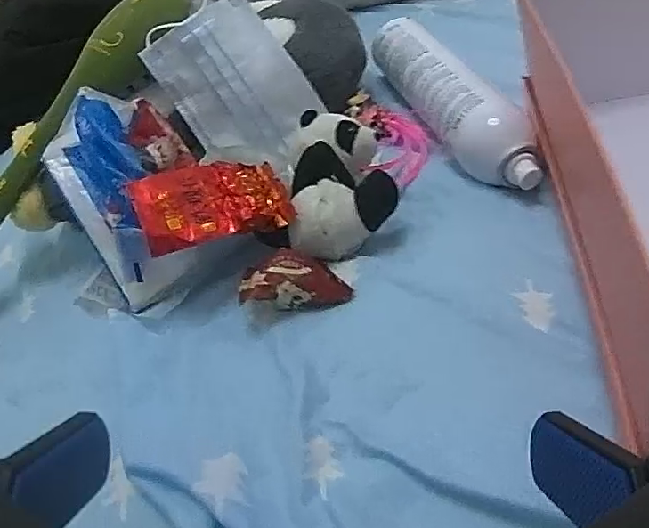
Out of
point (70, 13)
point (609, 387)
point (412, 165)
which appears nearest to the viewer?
point (609, 387)

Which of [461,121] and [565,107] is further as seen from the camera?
[461,121]

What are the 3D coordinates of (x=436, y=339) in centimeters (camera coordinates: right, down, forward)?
(6.2, 4.2, 36.3)

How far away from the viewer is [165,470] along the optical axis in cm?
32.7

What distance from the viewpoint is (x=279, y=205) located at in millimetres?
435

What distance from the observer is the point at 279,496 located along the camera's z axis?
0.31m

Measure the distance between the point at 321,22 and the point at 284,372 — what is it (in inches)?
11.61

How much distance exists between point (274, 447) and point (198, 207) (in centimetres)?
16.1

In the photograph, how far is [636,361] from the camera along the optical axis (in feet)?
0.77

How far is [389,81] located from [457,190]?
17.7cm

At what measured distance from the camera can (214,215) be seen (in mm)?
413

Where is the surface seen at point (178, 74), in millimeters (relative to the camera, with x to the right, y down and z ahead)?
(-111, -144, 481)

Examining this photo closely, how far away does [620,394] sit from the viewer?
0.27 meters

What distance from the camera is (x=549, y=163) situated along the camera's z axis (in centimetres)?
40.1

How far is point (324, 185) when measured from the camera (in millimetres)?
439

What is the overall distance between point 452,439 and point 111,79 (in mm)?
367

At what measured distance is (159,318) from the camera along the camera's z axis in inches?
17.12

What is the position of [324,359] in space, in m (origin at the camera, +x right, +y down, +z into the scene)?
(0.000, 0.054, 0.375)

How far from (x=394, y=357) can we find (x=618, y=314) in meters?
0.13

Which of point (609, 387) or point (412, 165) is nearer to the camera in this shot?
point (609, 387)

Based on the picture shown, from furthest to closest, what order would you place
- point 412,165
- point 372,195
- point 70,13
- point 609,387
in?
point 70,13
point 412,165
point 372,195
point 609,387

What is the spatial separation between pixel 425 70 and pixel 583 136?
0.23 meters
